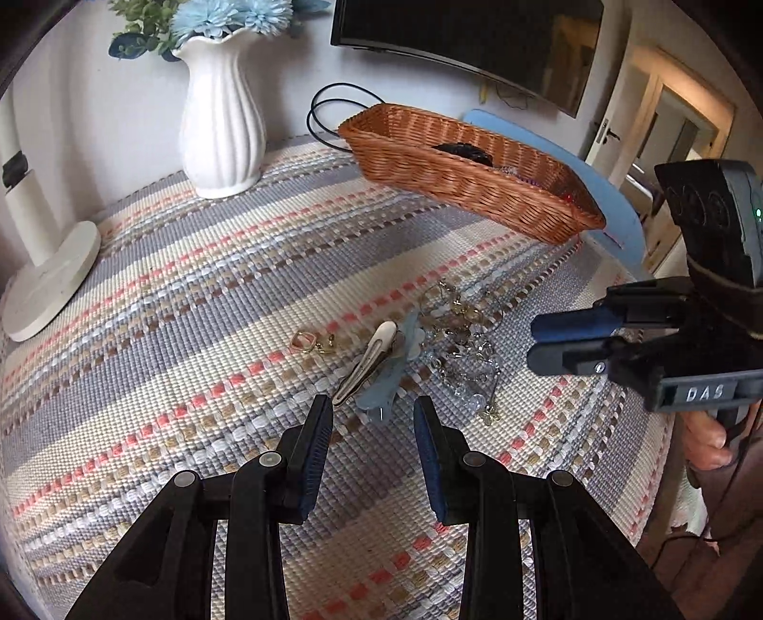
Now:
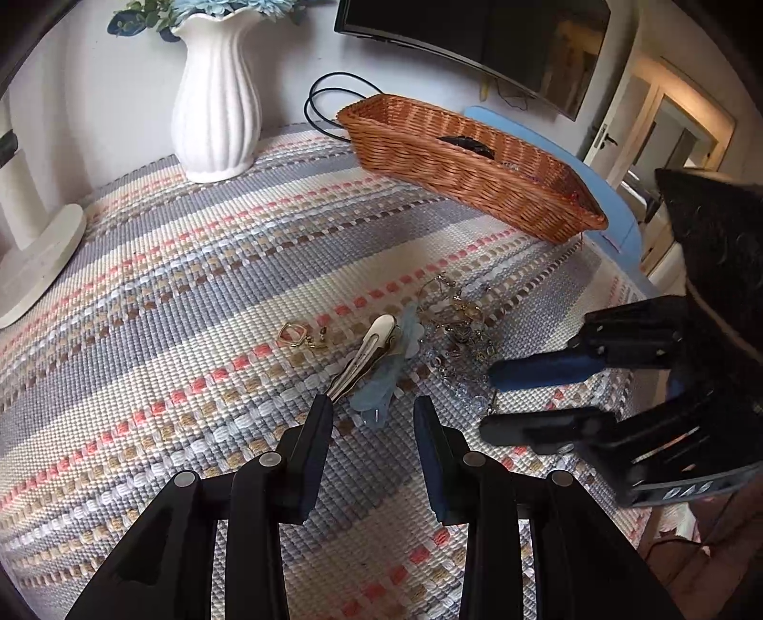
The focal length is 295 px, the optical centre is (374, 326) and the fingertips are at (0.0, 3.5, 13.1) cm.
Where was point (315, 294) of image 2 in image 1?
[323, 303]
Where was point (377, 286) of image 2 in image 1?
[381, 294]
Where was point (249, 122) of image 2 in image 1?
[254, 138]
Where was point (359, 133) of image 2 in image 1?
[360, 146]
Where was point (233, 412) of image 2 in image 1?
[250, 413]
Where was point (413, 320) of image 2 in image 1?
[415, 325]
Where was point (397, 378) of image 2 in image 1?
[400, 379]
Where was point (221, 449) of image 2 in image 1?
[239, 447]
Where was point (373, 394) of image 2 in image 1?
[377, 394]
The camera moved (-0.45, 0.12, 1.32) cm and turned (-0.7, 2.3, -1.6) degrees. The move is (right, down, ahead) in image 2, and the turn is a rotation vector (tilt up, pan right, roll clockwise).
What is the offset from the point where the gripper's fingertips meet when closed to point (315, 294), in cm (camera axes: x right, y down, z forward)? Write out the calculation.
Match in image 1: (323, 303)
Lens distortion: small
With the camera's turn undone = (323, 303) rotated by (0.7, -2.3, 1.6) degrees = (311, 298)
Shift in x = 311 − 315 = -4 px, too small to triangulate
Depth by eye ≈ 17.4 cm
Right of the camera = (x − centre x) × depth ÷ focal length = (315 − 374) × 17.4 ÷ 295 = -3.5 cm
Down from the camera = (y − centre y) × depth ÷ focal length = (294 − 326) × 17.4 ÷ 295 = -1.9 cm
Offset = (right, down, depth) − fingertips = (-3.5, -1.9, 17.4) − (0.0, 3.5, 13.1) = (-3.5, -5.4, 4.3) cm
Between the fingers? no
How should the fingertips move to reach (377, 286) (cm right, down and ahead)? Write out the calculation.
Match in image 1: (381, 294)
Lens distortion: small
With the camera's turn undone = (381, 294) rotated by (0.7, -2.3, 1.6) degrees = (370, 290)
Shift in x = 370 − 377 = -7 px, too small to triangulate
Depth by eye ≈ 18.7 cm
Right of the camera = (x − centre x) × depth ÷ focal length = (377 − 374) × 18.7 ÷ 295 = 0.2 cm
Down from the camera = (y − centre y) × depth ÷ focal length = (286 − 326) × 18.7 ÷ 295 = -2.5 cm
Offset = (right, down, depth) − fingertips = (0.2, -2.5, 18.7) − (0.0, 3.5, 13.1) = (0.2, -6.0, 5.6) cm
Between the fingers? no
